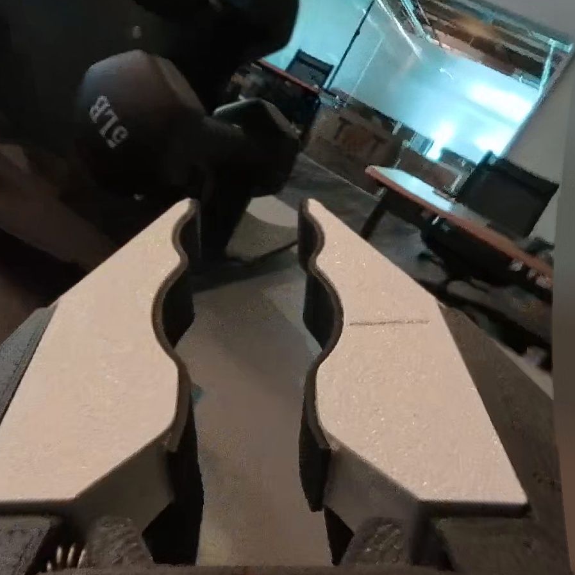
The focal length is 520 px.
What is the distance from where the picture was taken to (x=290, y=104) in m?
4.605

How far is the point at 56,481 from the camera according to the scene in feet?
0.216

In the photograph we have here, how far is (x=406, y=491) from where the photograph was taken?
0.067 m

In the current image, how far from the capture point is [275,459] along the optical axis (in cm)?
25.1

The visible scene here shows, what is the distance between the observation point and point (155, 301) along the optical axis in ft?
0.313

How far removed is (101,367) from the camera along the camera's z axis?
0.082 m

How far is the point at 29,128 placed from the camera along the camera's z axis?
1.198 ft

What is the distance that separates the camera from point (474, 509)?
6.7 centimetres

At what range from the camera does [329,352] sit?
8.9cm

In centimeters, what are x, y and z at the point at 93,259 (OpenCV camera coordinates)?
(-12.0, -1.9, 30.8)

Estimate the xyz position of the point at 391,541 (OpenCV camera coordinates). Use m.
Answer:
(0.011, 0.029, 0.062)
